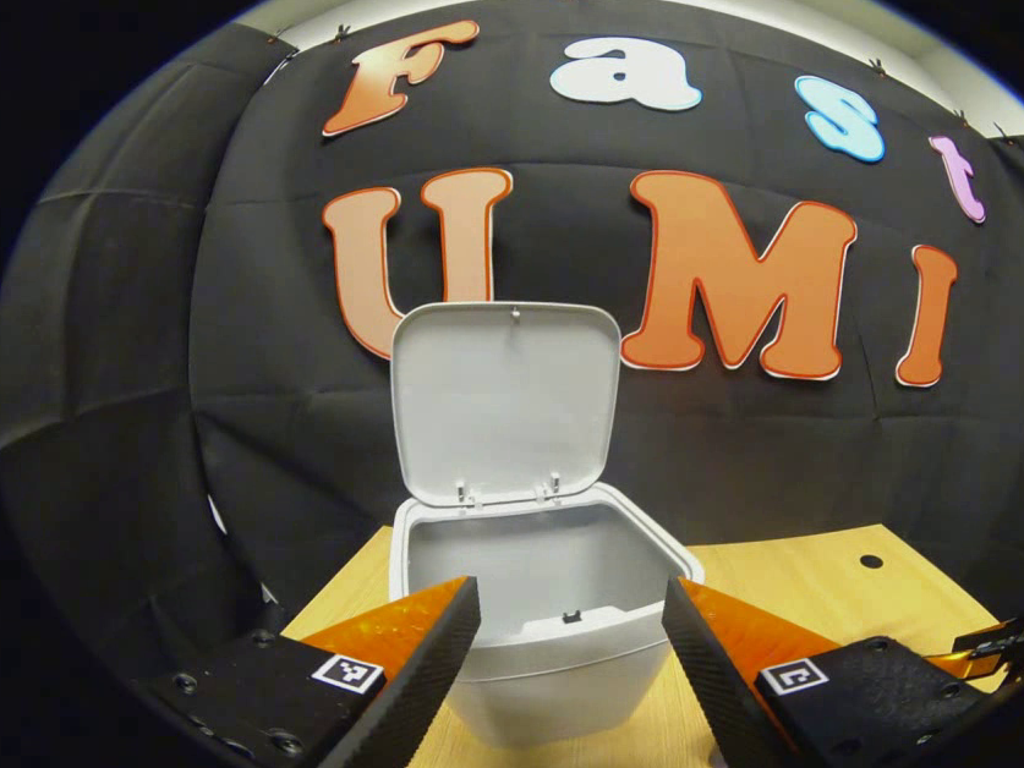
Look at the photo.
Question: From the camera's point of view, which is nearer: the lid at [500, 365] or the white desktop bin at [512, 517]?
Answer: The lid

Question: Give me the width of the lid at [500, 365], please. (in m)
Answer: 0.205 m

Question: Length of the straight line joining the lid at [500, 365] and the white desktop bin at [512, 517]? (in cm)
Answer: 17.9 cm

